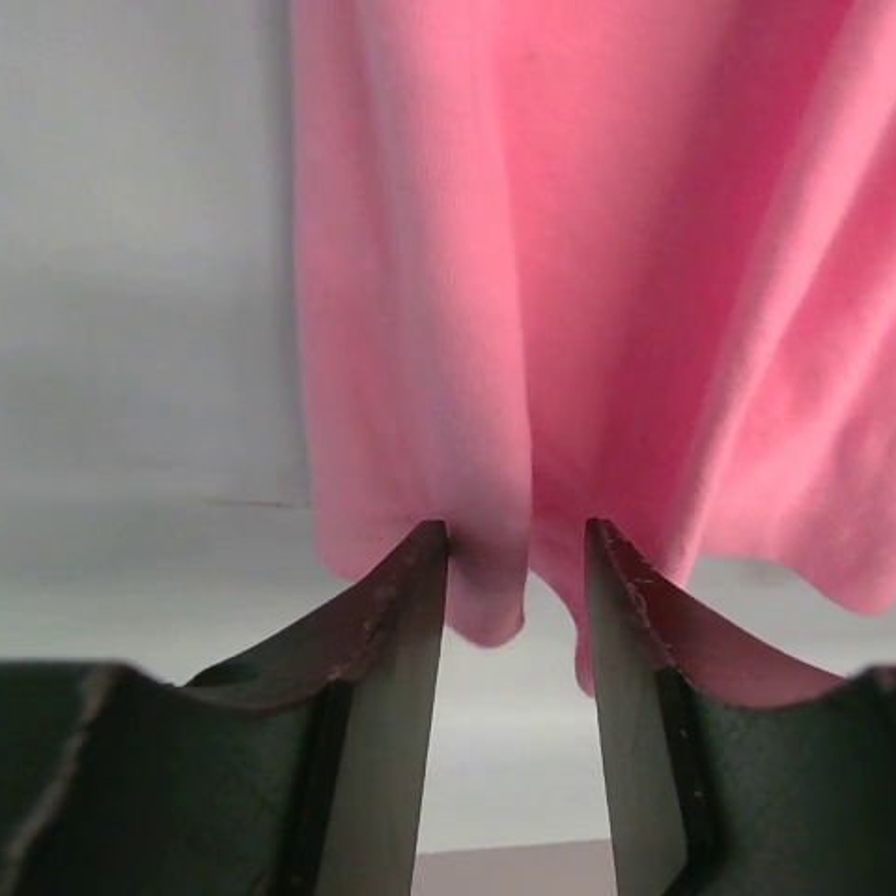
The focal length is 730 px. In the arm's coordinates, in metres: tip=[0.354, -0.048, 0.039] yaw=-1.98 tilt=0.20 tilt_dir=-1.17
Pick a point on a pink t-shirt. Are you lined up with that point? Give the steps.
Pink t-shirt: at (702, 280)
Where the gripper would land: (509, 523)
Offset right in the image: about 0.040 m
Offset up in the image: about 0.044 m
Image right, in the arm's axes = (cos(yaw), sin(yaw)) = (cos(-1.98), sin(-1.98)) = (-0.398, -0.917)
Image up, in the arm's axes = (-sin(yaw), cos(yaw)) = (0.917, -0.398)
Move = offset right * image right + offset up * image up = 0.040 * (-0.398, -0.917) + 0.044 * (0.917, -0.398) = (0.024, -0.054) m
Goal = tip + move = (0.354, -0.048) + (0.024, -0.054) = (0.378, -0.102) m
Distance to move = sqrt(0.024^2 + (-0.054)^2) = 0.059 m
Lined up (within 0.02 m)? 0.059 >= 0.02, so no
